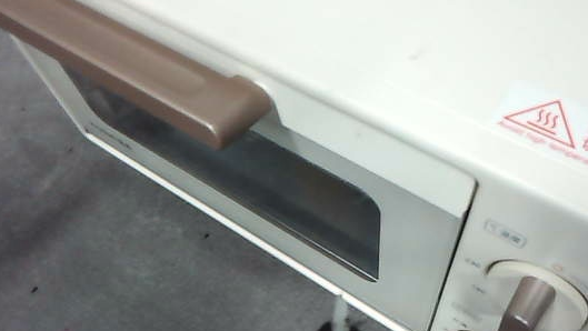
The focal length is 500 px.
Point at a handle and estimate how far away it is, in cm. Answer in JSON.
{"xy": [211, 106], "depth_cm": 17.2}
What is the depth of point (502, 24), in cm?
17.1
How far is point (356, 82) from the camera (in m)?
0.161
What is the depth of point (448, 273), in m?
0.204
